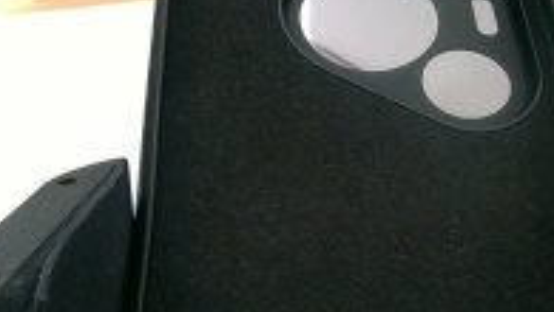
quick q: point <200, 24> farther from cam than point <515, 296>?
yep

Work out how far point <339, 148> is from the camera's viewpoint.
10.0 cm

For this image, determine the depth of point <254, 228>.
9.2 cm

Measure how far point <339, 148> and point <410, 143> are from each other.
1.2 cm

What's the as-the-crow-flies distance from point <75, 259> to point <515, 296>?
5.9 cm

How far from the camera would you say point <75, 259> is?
7.4 cm

